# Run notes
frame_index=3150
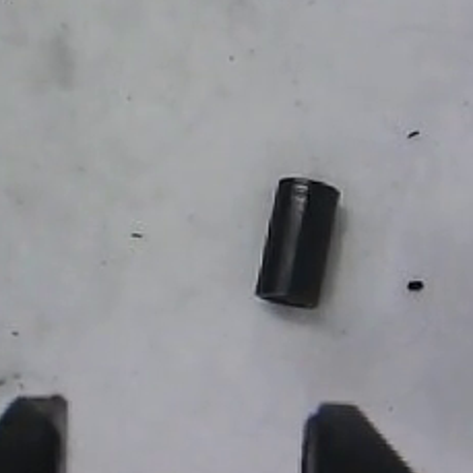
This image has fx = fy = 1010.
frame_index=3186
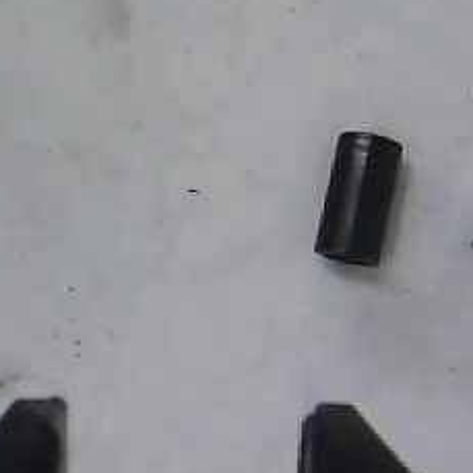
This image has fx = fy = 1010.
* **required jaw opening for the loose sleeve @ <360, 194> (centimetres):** 1.9
